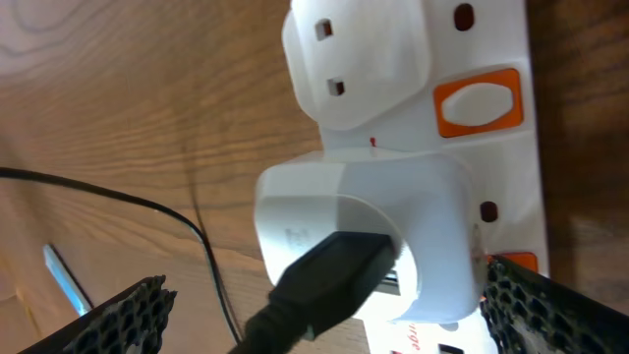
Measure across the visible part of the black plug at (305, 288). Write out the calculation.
Actual span ≈ 1.5 cm
Edge pixels: (289, 267), (333, 326)
Span in the image = √((333 - 289)² + (326 - 267)²) = 74 px
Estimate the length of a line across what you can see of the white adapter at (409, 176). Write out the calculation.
Actual span ≈ 8.0 cm
Edge pixels: (261, 176), (539, 176)
Span in the image = 539 - 261 = 278 px
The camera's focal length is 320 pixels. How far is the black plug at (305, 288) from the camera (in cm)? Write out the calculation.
Distance = focal length · actual span / span in the image = 320 · 1.5 / 74 = 6.5 cm
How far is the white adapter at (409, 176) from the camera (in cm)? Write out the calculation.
Distance = focal length · actual span / span in the image = 320 · 8.0 / 278 = 9.2 cm
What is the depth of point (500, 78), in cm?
8.4
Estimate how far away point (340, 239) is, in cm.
7.6
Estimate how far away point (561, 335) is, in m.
0.06
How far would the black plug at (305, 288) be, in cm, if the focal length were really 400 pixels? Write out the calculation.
Distance = focal length · actual span / span in the image = 400 · 1.5 / 74 = 8.1 cm
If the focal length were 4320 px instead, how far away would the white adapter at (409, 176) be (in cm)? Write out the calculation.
Distance = focal length · actual span / span in the image = 4320 · 8.0 / 278 = 124.3 cm
